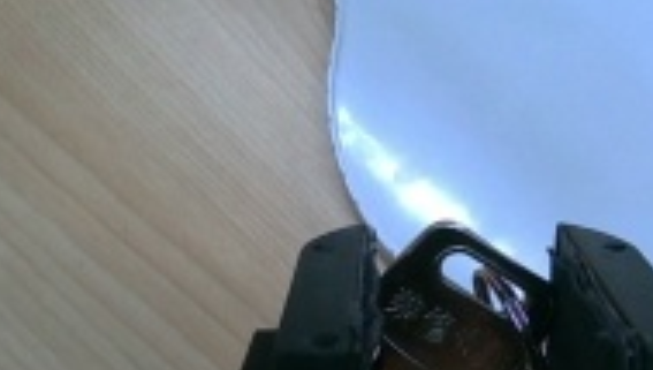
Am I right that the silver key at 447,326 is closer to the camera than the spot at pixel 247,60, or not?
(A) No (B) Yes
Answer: B
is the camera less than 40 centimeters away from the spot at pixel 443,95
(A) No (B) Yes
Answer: B
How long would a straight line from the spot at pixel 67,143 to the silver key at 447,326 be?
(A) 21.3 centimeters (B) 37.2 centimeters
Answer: A
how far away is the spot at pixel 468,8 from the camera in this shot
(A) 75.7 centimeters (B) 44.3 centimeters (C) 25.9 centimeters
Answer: C
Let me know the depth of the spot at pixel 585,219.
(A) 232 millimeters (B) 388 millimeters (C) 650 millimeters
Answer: A
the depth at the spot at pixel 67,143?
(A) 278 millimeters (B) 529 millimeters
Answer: A
